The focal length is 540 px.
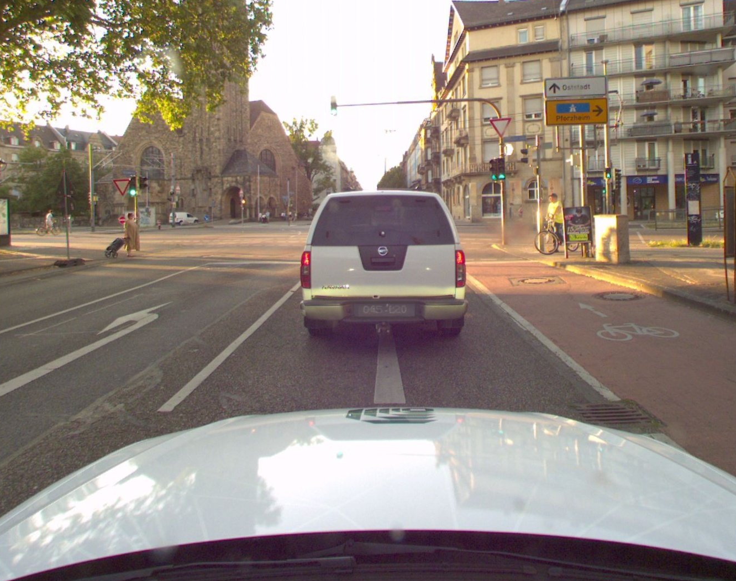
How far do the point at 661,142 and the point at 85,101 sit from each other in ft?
140

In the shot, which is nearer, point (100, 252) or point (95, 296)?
point (95, 296)

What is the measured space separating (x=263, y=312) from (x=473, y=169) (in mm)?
44441

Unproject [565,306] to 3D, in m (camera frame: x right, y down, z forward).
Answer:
(2.91, 0.20, 7.91)

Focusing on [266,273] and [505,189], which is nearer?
[266,273]

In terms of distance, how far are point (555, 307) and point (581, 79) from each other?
724 centimetres

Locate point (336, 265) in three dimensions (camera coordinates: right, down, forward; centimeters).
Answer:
(-32, -28, 565)

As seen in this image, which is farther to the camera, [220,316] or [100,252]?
[100,252]

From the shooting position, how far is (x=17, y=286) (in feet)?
43.4

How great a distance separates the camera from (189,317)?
7.94 metres

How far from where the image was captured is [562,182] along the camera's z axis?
46523mm

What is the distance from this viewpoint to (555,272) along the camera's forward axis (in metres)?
11.2

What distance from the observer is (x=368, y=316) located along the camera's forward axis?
5670mm

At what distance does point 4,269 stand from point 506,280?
1424cm

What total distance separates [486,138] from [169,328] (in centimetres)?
4624

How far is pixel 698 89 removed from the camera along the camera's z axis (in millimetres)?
42630

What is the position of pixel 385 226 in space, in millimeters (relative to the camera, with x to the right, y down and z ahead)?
(215, -775, 6411)

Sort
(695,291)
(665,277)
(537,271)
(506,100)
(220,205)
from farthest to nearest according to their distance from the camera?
(220,205) > (506,100) > (537,271) > (665,277) > (695,291)

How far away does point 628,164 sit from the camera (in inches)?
1744

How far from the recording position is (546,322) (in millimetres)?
7062

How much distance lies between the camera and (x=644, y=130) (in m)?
42.8

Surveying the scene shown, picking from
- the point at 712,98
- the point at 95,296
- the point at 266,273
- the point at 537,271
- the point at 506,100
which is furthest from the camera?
the point at 506,100

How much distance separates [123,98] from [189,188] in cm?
5583
